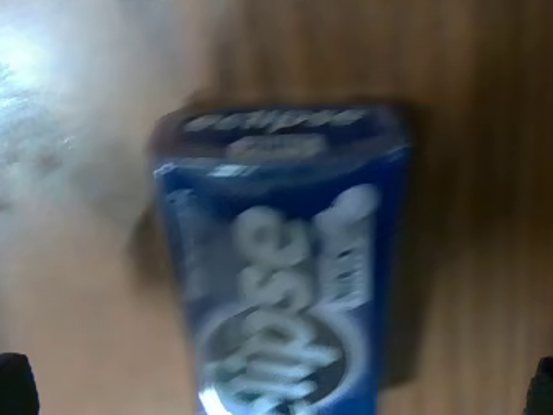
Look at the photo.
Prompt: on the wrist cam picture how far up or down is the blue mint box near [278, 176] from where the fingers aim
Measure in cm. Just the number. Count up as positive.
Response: +4.0

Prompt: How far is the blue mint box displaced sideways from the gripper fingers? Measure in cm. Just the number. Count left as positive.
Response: -0.1

